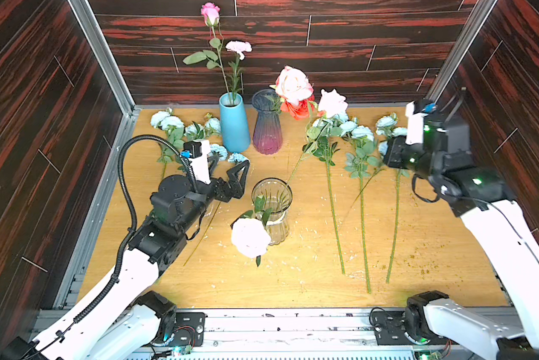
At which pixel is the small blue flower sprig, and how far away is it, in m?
(177, 133), 1.093 m
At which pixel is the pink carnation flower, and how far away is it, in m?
(241, 47), 0.904 m
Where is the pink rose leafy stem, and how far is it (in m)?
(291, 83), 0.672 m
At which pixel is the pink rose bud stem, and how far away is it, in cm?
(210, 11), 86.1 cm
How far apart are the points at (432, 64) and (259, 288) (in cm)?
93.4
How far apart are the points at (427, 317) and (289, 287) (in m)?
0.32
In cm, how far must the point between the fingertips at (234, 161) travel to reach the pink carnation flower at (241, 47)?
35.4
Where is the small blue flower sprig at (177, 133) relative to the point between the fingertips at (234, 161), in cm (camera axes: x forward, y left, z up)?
34.7, 23.1, 7.1
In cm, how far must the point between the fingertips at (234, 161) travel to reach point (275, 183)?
12.1
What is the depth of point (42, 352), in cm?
40.6
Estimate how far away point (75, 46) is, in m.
0.93
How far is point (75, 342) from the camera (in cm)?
42.3
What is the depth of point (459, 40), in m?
1.01
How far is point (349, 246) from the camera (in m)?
0.89
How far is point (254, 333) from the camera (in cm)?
75.9
